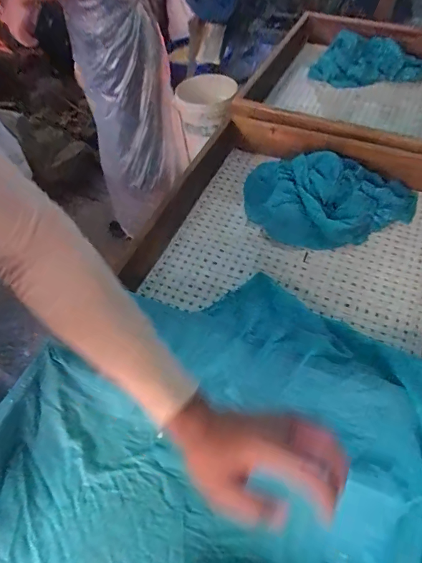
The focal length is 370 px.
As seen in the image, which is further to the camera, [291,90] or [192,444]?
[291,90]

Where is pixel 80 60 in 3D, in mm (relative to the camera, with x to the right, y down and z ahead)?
(-343, -582, 1078)

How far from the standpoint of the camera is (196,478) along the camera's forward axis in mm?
316

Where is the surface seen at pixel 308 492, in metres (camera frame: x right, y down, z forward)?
(0.084, 0.182, 0.292)

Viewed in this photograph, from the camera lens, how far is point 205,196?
79.1 cm

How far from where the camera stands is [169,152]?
1305 mm

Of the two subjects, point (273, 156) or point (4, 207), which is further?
point (273, 156)

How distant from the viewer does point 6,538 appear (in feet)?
1.41

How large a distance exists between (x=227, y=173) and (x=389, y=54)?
0.56m

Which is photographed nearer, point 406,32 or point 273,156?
point 273,156

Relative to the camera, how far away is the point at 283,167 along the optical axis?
75.8cm

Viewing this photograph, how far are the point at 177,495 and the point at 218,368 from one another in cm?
17.0

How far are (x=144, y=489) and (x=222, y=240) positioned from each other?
0.44 metres

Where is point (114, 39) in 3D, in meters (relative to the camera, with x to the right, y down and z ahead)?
(-0.231, -0.587, 0.992)

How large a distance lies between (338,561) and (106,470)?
1.000ft

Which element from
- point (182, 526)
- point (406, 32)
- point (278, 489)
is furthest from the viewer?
point (406, 32)

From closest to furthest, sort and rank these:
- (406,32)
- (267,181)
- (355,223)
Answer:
(355,223) < (267,181) < (406,32)

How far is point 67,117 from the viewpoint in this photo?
2.35m

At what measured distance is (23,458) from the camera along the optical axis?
18.50 inches

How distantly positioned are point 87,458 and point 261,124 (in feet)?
2.33

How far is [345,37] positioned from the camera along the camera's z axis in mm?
965

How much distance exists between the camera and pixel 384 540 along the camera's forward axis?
0.35m

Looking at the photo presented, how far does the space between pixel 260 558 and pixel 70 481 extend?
0.26 metres
